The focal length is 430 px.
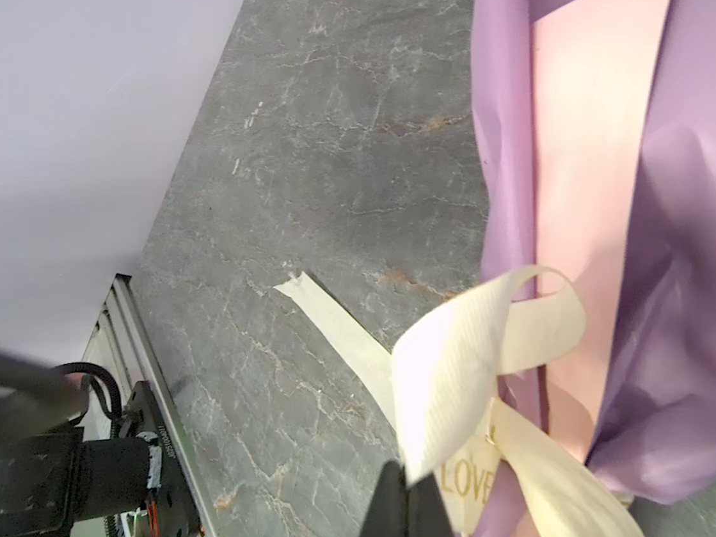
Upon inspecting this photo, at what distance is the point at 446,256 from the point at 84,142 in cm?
53.0

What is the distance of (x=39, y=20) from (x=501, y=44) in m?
0.56

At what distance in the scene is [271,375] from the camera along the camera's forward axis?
14.43 inches

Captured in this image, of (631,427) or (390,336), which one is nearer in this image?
(631,427)

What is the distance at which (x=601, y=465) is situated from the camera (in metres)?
0.14

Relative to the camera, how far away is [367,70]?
348 mm

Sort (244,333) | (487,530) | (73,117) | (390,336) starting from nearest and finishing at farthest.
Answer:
(487,530)
(390,336)
(244,333)
(73,117)

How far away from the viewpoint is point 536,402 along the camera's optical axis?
0.510ft

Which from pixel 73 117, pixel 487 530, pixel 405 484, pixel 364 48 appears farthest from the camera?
pixel 73 117

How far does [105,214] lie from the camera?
62.9 centimetres

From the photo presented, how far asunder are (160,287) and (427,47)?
427 mm

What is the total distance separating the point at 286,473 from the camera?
331 mm

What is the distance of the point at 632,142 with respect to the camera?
12.4cm

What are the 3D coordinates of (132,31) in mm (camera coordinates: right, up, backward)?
(-275, 276, -550)

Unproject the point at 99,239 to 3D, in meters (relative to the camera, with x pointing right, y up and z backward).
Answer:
(-0.355, 0.041, -0.642)

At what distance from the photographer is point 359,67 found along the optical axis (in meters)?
0.36

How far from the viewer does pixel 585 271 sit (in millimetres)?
140

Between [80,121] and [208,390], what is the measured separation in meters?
0.37

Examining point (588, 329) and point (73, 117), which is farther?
point (73, 117)

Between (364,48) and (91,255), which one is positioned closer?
(364,48)

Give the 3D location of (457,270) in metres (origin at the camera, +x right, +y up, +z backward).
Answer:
(0.060, -0.001, -0.252)

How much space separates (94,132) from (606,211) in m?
0.62

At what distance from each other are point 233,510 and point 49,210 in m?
0.45
